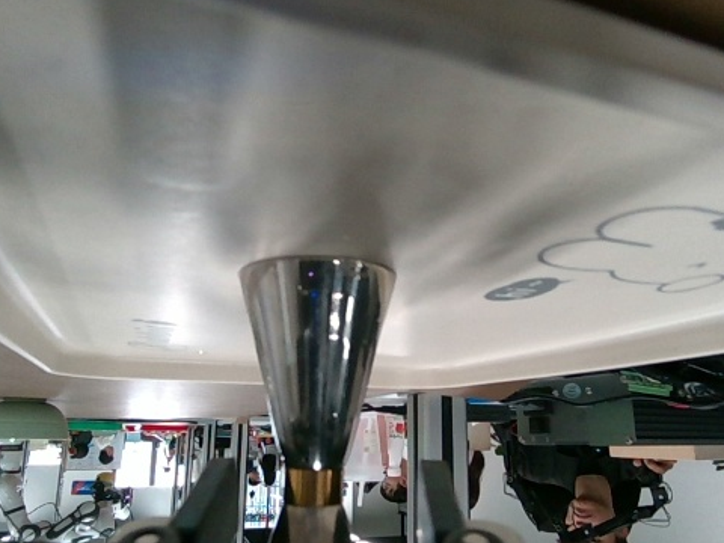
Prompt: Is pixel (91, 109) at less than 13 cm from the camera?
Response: yes

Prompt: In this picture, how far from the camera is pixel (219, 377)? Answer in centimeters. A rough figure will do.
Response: about 32 cm

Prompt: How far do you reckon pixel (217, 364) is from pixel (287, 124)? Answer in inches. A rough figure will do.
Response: about 10 in

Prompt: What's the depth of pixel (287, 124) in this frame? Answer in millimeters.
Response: about 78 mm

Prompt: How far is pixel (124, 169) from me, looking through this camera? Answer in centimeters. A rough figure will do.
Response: about 9 cm

